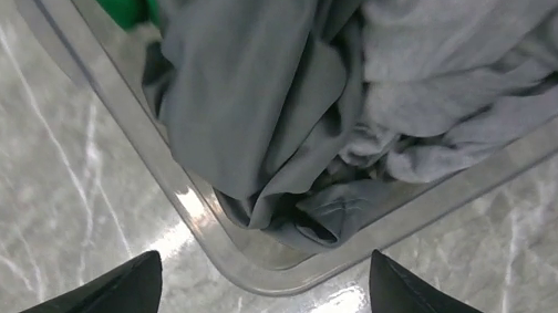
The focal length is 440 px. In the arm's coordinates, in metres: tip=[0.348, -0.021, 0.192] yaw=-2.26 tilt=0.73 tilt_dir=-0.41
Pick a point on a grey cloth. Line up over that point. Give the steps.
Grey cloth: at (473, 28)
Where the gripper would land: (314, 211)
Offset right in the image ≈ 0.074 m
Offset up in the image ≈ 0.089 m
Image right, in the arm's axes = (cos(yaw), sin(yaw)) = (cos(-2.26), sin(-2.26)) = (-0.636, -0.772)
Image up, in the arm's axes = (-sin(yaw), cos(yaw)) = (0.772, -0.636)
Move = offset right × image right + offset up × image up = 0.074 × (-0.636, -0.772) + 0.089 × (0.772, -0.636) = (0.022, -0.114) m
Target = tip + move = (0.348, -0.021) + (0.022, -0.114) = (0.370, -0.135) m
Length of the move = √(0.022² + (-0.114)²) = 0.116 m
Lined up already (within 0.02 m)? 0.116 ≥ 0.02, so no
